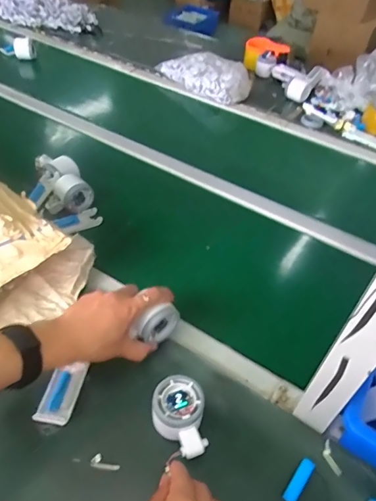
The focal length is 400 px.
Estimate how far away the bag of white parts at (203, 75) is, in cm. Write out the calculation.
Endpoints: (156, 66), (248, 96)
Real span ≈ 27.9 cm
Span in the image = √((248 - 156)² + (96 - 66)²) = 97 px
Distance = focal length · real span / span in the image = 400 · 27.9 / 97 = 115.1 cm
